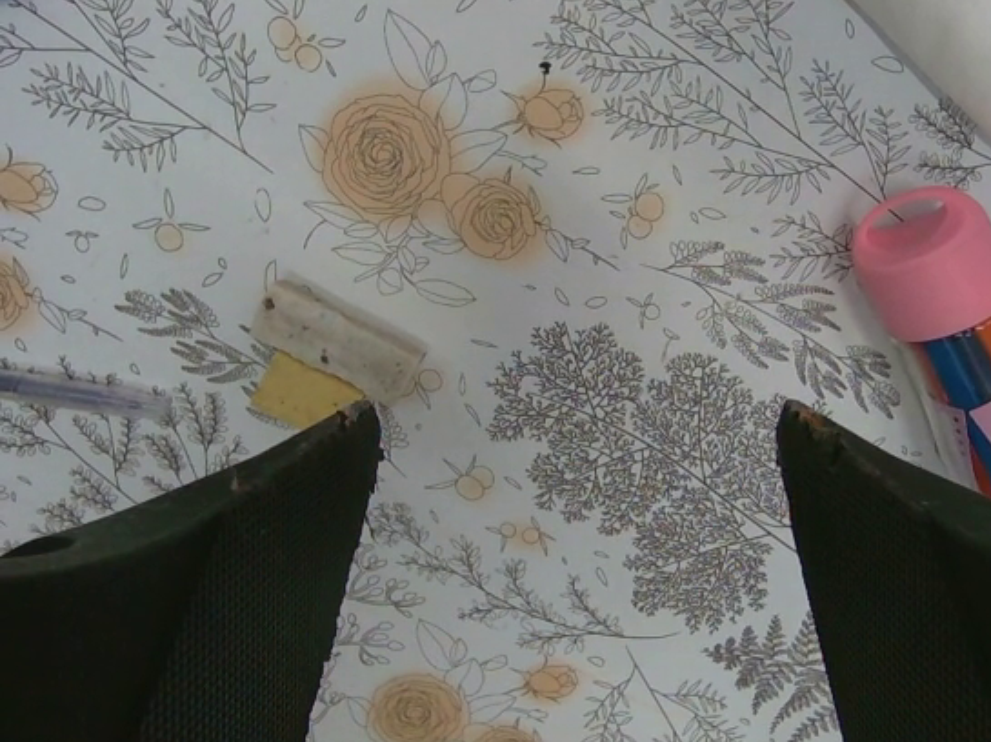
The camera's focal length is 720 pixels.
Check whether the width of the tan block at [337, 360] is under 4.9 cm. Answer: Yes.
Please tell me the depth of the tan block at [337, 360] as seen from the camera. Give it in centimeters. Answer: 23.7
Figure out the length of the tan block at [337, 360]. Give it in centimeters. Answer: 5.6
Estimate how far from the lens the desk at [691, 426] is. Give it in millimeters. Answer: 264
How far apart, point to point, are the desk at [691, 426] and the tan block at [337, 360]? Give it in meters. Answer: 0.127
